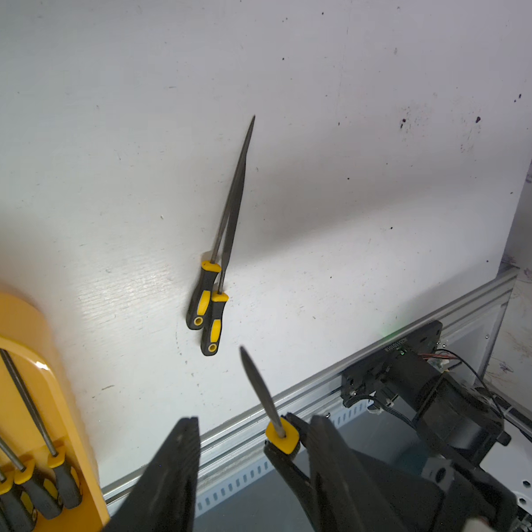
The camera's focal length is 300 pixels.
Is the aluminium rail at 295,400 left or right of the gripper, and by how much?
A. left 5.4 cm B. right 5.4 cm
B. right 5.4 cm
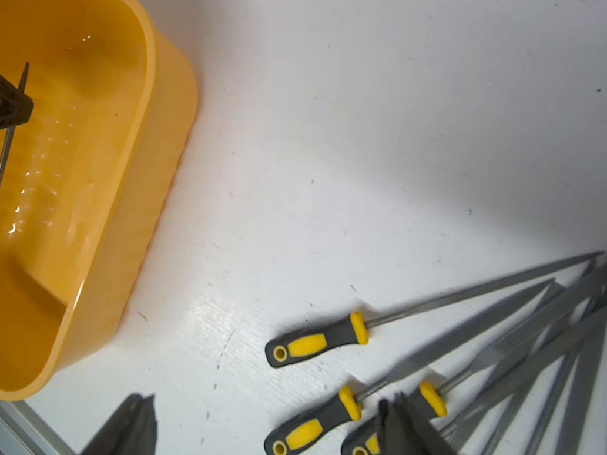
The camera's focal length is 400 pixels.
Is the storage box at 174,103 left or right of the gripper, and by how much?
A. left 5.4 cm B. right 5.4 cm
A. left 5.4 cm
